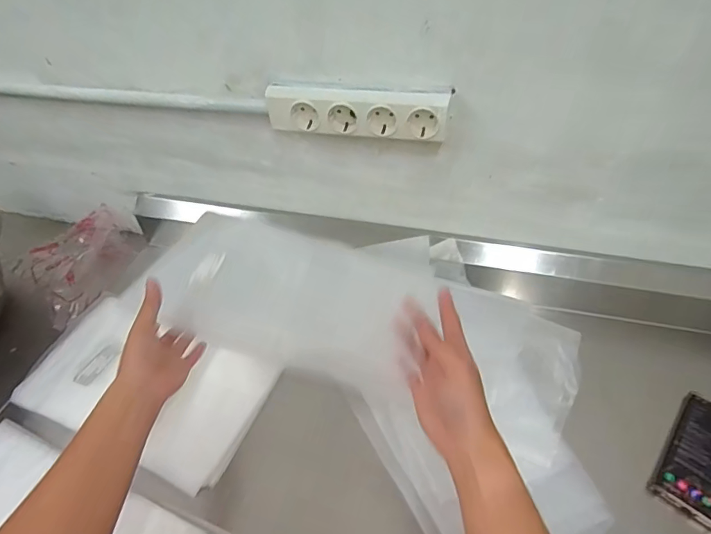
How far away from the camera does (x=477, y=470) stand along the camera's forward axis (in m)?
0.362

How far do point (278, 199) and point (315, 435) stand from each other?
14.96 inches

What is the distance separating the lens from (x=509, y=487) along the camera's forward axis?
13.85 inches

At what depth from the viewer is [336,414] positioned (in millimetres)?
624

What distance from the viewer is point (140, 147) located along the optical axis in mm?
813

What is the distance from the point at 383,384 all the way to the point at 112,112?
25.82 inches

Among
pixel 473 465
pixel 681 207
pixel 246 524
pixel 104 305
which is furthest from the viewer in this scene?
pixel 104 305

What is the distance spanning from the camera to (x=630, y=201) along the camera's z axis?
24.07 inches

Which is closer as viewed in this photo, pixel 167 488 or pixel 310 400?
pixel 167 488

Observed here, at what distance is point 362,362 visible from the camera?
63.8 centimetres

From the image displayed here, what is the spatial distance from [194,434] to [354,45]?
1.780ft

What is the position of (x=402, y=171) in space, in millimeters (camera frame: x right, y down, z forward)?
(72, -146, 670)

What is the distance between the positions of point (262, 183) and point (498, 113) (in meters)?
0.381

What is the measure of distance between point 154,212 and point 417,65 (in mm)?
589

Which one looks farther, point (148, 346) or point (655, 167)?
point (655, 167)

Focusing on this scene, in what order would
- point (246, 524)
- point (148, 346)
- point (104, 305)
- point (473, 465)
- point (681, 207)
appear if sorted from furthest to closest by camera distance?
point (104, 305) > point (681, 207) > point (246, 524) > point (148, 346) > point (473, 465)

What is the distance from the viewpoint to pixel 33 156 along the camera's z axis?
2.921 feet

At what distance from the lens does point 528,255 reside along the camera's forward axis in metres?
0.711

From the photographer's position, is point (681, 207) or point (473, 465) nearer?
point (473, 465)

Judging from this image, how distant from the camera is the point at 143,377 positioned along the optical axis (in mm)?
431

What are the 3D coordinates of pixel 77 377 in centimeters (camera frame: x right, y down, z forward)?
(-41.8, 16.5, 65.9)

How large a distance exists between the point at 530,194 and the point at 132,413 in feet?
1.881

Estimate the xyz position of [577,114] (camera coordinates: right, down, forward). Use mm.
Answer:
(277, -190, 546)
